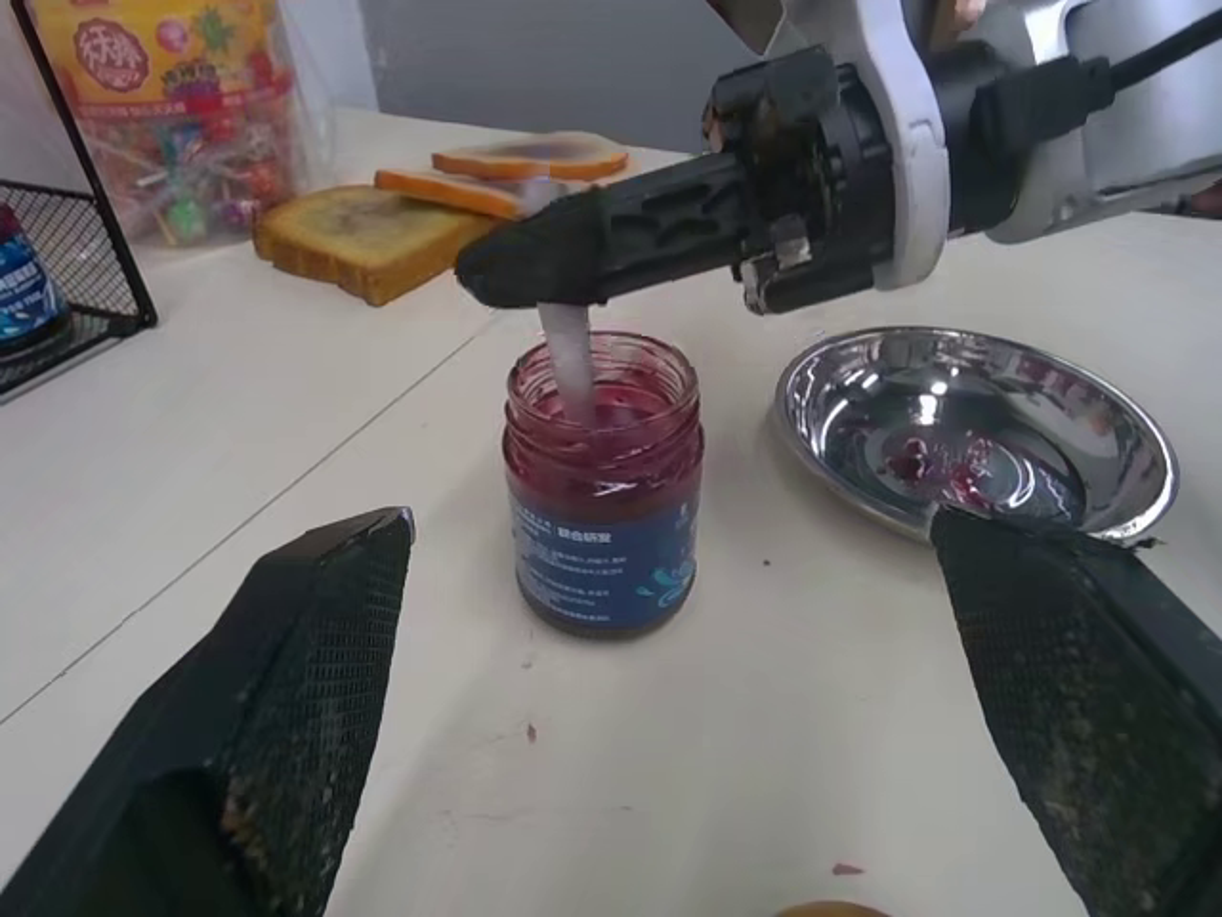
* **the jam or the shiny steel dish farther away:** The shiny steel dish
* **the jam measured length:** 9 centimeters
* **width of the jam in scene:** 5 centimeters
* **point-to-point distance the spoon–the shiny steel dish:** 19 centimeters
